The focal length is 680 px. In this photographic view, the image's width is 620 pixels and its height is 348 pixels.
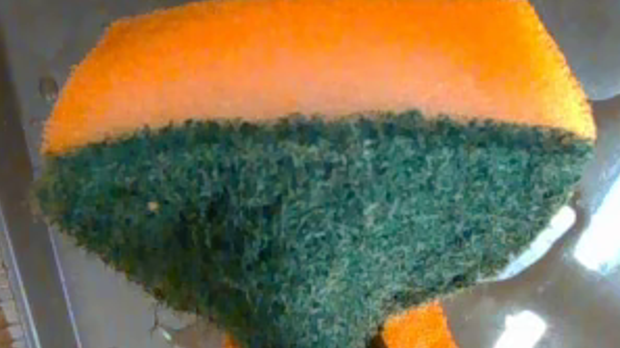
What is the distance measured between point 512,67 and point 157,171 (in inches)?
1.54

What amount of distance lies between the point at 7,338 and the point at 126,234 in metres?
0.215

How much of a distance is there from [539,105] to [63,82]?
0.638 ft

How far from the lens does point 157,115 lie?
0.226 feet

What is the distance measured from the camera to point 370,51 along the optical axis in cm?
7.0

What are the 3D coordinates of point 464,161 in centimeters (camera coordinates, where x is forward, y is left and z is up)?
(7.0, -1.6, 0.1)

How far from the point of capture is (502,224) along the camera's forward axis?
78 mm

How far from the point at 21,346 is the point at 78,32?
0.122 metres

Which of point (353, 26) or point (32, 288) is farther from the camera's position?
point (32, 288)

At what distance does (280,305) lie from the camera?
0.076 m

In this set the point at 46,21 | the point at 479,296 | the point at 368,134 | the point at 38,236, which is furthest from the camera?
the point at 479,296

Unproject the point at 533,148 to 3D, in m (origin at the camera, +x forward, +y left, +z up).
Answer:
(0.071, -0.024, 0.003)

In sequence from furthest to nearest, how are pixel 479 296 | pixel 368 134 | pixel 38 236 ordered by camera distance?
1. pixel 479 296
2. pixel 38 236
3. pixel 368 134

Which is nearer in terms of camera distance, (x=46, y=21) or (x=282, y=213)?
(x=282, y=213)

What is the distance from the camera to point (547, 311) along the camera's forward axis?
0.312 meters

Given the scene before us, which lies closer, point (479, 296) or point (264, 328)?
point (264, 328)

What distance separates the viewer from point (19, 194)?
240 mm

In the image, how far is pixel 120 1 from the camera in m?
0.226

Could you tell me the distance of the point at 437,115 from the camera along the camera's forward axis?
68 mm

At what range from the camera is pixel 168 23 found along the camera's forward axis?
0.247 ft

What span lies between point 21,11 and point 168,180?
0.587 ft

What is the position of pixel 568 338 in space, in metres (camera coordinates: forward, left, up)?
(0.320, -0.122, -0.077)
